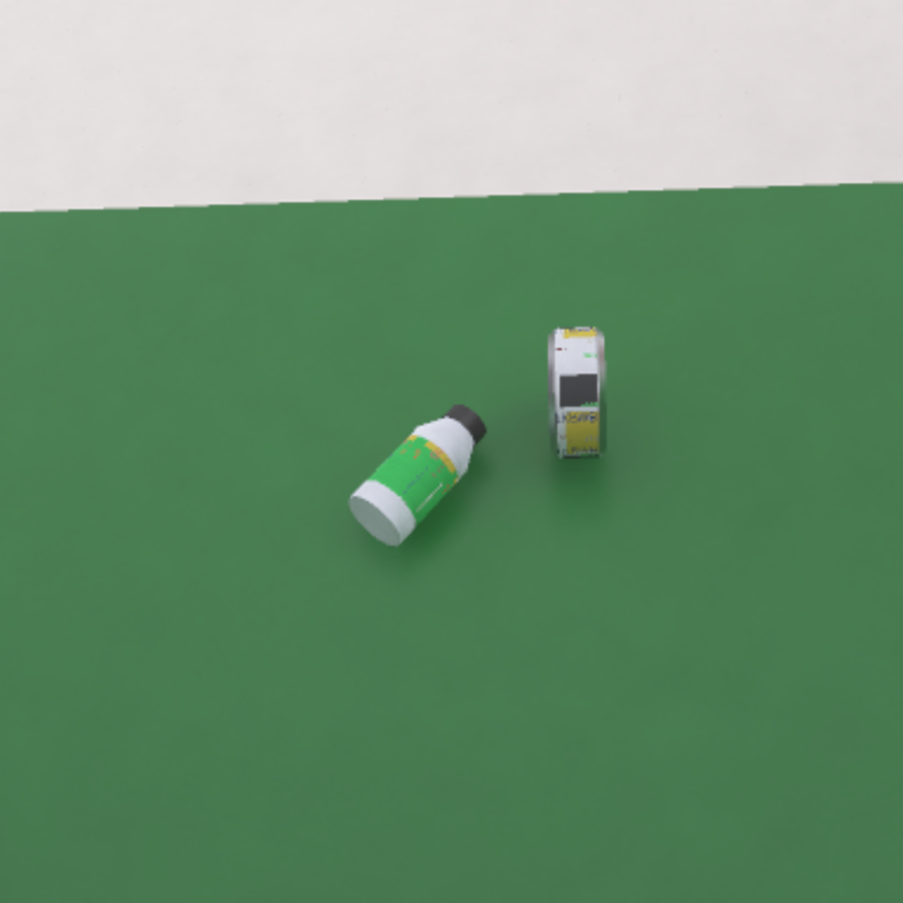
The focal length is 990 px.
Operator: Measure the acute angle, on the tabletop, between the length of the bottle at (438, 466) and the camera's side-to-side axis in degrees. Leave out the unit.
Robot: 52
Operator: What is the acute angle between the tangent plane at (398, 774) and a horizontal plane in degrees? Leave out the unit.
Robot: 0
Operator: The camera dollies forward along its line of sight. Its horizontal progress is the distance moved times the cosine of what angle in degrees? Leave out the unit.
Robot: 50
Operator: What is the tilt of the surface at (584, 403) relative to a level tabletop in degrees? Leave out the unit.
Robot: 51
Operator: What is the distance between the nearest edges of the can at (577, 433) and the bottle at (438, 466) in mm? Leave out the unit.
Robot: 43
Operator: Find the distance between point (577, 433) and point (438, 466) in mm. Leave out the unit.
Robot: 90
